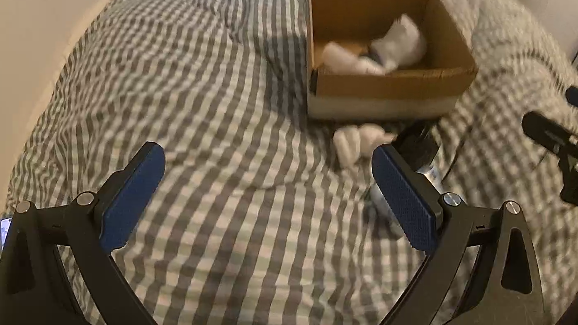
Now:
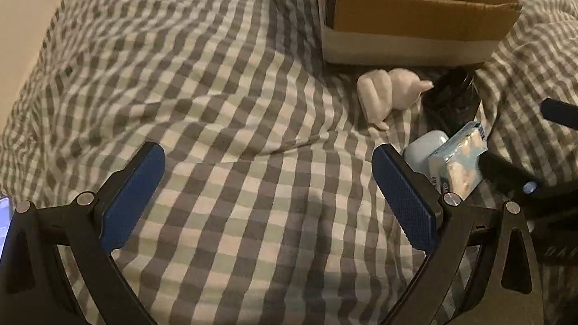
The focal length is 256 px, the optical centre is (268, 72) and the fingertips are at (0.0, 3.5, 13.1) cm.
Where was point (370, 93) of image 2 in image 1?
[343, 145]
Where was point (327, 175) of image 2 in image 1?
[305, 204]
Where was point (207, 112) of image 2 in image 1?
[222, 159]
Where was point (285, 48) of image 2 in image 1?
[278, 108]
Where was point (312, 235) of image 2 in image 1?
[294, 243]
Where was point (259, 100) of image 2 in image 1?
[258, 151]
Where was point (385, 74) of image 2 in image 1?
[355, 131]
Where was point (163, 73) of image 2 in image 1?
[188, 129]
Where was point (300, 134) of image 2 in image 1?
[287, 176]
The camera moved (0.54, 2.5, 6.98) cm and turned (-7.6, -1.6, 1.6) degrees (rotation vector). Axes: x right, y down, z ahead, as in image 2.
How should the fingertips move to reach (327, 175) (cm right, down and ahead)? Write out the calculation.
Match in image 1: (305, 204)
Lens distortion: too large to triangulate
Estimated depth ≈ 14.9 cm
Right of the camera ≈ 3.7 cm
Down from the camera ≈ 6.5 cm
Offset = (right, down, depth) − fingertips = (3.7, 6.5, 14.9) − (0.0, 3.5, 13.1) = (3.7, 3.0, 1.8) cm
Would closing now pinch that exact spot? no
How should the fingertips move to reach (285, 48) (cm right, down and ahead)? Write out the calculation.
Match in image 1: (278, 108)
Lens distortion: small
Without the rotation = (278, 108) rotated by (7.6, 1.6, -1.6) degrees = (286, 73)
Parallax in y = 73 − 48 = 25 px
Pixels from centre = 73 − 72 = 1 px
Depth = (focal length × move down − pixels from centre × move ahead) ÷ parallax = (256 × 2.5 − 1 × 6.98) ÷ 25 = (640 − 6.98) ÷ 25 = 633.02 ÷ 25 = 25.3 cm
Right of the camera = (x − centre x) × depth ÷ focal length = (285 − 268) × 25.3 ÷ 256 = 1.7 cm
Down from the camera = (y − centre y) × depth ÷ focal length = (48 − 72) × 25.3 ÷ 256 = -2.4 cm
Offset = (right, down, depth) − fingertips = (1.7, -2.4, 25.3) − (0.0, 3.5, 13.1) = (1.7, -5.9, 12.2) cm
Would closing now pinch that exact spot? no
